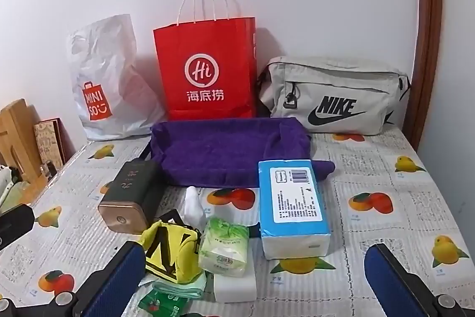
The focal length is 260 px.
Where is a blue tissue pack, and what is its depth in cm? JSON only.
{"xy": [293, 220], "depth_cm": 32.7}
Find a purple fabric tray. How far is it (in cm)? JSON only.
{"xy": [202, 152], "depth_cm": 56.3}
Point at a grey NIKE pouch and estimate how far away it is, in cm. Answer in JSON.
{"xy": [332, 95], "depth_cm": 56.8}
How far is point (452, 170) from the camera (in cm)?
53.9
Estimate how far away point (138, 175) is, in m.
0.408
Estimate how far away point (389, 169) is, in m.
0.501
